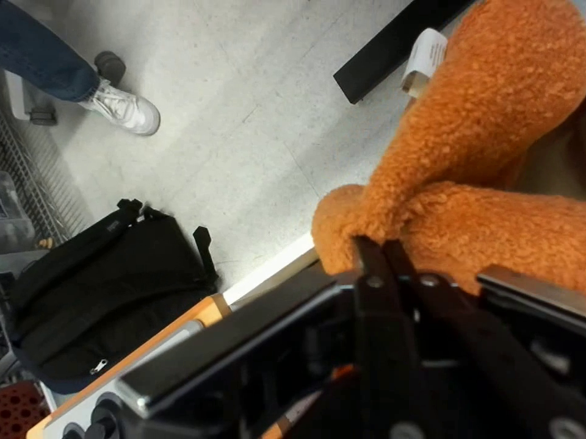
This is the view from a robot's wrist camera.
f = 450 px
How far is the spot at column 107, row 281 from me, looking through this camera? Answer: It's roughly 1002 millimetres from the lens.
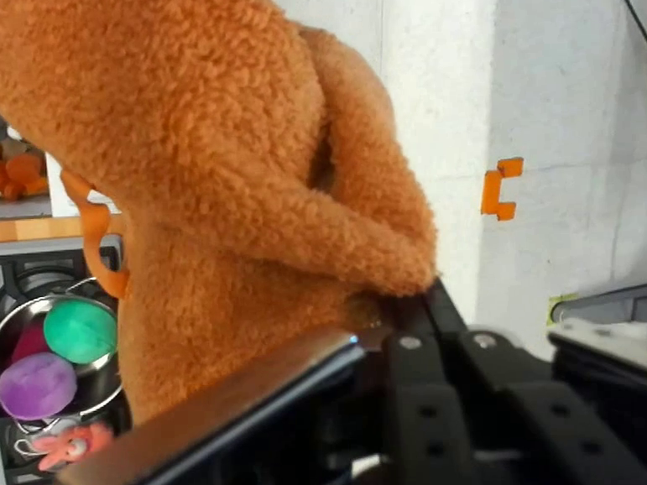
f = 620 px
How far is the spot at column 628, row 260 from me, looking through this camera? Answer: It's roughly 1778 millimetres from the lens.
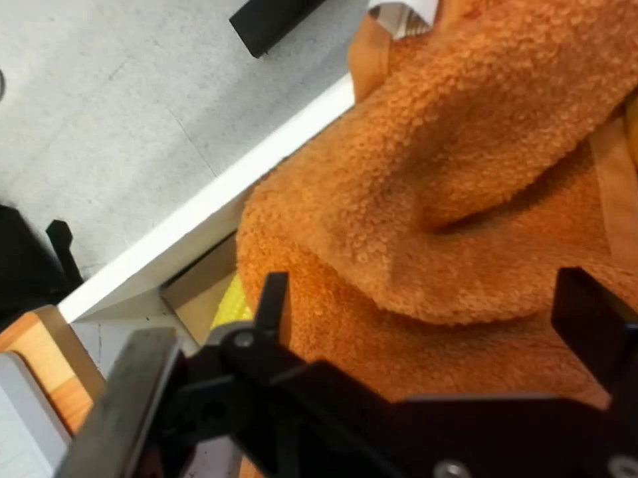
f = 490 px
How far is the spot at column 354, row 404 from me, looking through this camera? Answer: It's roughly 84 millimetres from the lens.
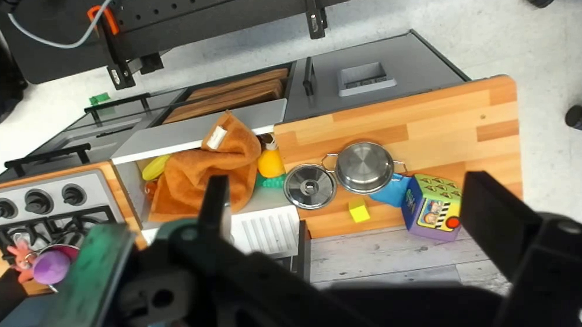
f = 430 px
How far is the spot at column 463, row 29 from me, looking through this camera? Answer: It's roughly 1206 millimetres from the lens.
